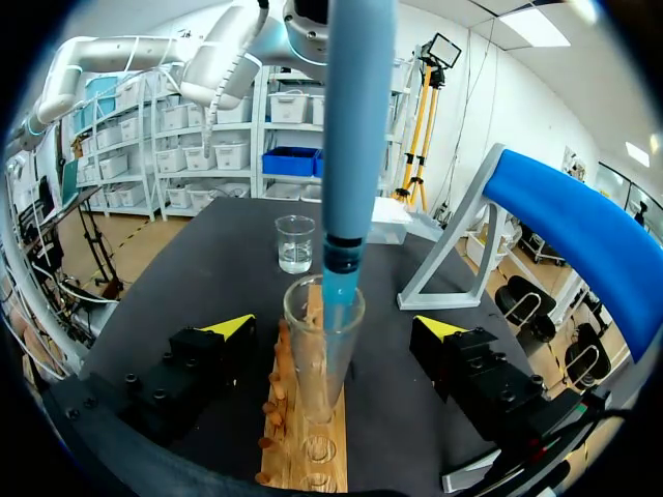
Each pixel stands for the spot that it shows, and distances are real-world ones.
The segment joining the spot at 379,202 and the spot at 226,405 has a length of 505 mm.
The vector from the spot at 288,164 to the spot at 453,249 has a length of 1419 mm.
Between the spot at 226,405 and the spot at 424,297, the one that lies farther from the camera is the spot at 424,297.
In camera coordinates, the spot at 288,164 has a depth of 1591 mm.
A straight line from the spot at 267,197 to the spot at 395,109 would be 1455 mm long.
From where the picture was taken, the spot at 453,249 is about 503 mm away.
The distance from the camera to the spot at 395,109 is 1733 mm.
